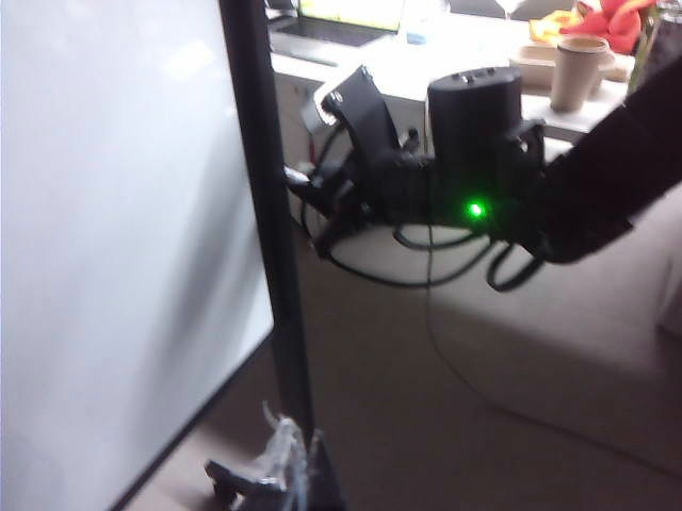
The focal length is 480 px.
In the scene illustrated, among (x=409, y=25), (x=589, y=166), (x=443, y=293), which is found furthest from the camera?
(x=443, y=293)

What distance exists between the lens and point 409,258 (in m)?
1.671

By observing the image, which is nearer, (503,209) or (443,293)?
(503,209)

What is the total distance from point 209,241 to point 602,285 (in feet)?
4.827

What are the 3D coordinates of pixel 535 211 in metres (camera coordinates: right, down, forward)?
(0.115, -0.028, 0.302)

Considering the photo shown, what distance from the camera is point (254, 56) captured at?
367mm

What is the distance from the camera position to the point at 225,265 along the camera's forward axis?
42.8cm

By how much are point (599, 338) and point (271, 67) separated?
1.316 metres

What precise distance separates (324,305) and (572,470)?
0.787m

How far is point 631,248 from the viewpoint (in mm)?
1683

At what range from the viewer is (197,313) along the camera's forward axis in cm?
41.2

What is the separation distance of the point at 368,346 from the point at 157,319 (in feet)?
3.422

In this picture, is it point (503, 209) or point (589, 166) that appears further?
point (503, 209)

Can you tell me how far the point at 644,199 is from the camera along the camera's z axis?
0.259 metres

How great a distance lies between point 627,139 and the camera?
0.253 metres

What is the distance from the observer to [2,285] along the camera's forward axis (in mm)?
258

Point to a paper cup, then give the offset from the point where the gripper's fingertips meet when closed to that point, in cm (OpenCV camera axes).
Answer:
(581, 70), offset (36.4, -32.3, 65.1)

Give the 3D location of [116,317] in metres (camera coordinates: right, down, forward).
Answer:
(-0.161, 0.042, 0.335)
